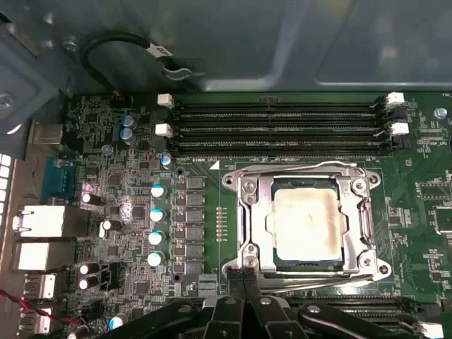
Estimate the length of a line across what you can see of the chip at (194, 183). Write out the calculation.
Physical size ≈ 1.1 cm
Opposite edges: (186, 183), (204, 183)
Apparent size = 204 - 186 = 18 px
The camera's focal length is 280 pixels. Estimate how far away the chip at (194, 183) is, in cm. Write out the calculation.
Depth = focal length * physical size / apparent size = 280 * 1.1 / 18 = 17.1 cm
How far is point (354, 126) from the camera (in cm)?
18.7
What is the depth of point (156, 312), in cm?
10.2
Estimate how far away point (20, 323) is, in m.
0.151
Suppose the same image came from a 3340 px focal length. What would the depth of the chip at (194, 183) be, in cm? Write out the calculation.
Depth = focal length * physical size / apparent size = 3340 * 1.1 / 18 = 204.1 cm
